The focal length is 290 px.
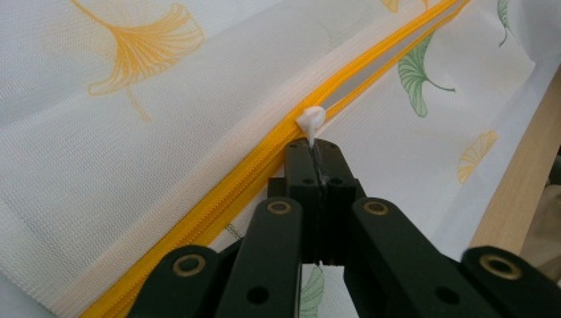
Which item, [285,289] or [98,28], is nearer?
[285,289]

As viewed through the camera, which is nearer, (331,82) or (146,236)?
(146,236)

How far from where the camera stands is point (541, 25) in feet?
0.895

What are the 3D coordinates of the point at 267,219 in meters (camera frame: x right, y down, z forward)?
(-0.003, 0.015, 0.071)

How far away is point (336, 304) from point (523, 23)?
0.992 ft

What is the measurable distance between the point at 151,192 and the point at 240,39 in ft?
0.258

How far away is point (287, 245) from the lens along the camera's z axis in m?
0.062

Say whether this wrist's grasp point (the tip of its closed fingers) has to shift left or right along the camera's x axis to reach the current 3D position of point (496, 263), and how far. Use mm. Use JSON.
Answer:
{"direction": "right", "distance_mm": 34}

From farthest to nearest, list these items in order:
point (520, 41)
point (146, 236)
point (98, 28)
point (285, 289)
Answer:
point (520, 41)
point (98, 28)
point (146, 236)
point (285, 289)

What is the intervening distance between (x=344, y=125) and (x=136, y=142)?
0.104 metres

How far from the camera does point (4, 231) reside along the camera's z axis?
79 millimetres

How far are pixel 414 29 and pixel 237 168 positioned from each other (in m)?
0.163

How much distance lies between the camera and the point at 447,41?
21.0 centimetres

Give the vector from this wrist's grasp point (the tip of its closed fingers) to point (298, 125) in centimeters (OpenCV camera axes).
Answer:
(-0.2, -1.8, 2.2)

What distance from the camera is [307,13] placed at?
0.527 ft

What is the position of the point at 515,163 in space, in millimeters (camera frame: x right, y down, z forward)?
(204, 4, 247)

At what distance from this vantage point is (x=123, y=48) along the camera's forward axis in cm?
12.0

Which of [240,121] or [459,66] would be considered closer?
[240,121]

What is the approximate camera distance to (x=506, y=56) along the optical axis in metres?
0.239

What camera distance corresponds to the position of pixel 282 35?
5.75 inches

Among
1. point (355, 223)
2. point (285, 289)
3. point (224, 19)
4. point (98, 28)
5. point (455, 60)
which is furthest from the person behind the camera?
point (455, 60)

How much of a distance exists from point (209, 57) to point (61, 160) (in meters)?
0.065

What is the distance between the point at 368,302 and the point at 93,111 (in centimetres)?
10.1

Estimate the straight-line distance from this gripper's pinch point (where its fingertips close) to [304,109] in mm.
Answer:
36

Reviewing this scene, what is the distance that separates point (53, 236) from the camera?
8.4 cm

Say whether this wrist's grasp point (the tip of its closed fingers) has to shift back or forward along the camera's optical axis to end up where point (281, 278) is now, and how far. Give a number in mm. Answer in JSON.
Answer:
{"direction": "back", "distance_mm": 59}

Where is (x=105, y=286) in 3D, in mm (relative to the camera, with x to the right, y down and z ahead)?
(-53, 39, 87)
